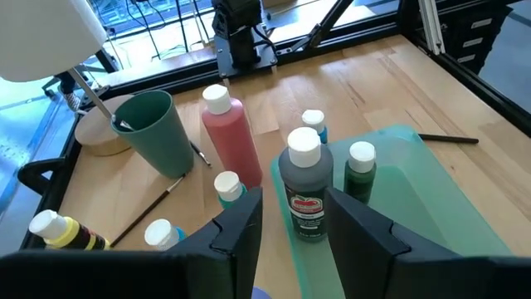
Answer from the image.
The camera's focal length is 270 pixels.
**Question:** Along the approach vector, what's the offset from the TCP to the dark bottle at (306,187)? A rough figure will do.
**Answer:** 113 millimeters.

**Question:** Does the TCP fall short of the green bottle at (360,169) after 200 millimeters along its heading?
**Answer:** No.

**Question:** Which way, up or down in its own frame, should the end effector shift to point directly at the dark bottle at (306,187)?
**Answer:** Down.

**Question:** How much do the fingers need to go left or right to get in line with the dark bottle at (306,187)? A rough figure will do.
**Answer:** Right by 23 millimeters.

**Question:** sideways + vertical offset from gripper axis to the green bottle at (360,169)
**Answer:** Right by 88 millimeters / down by 60 millimeters.

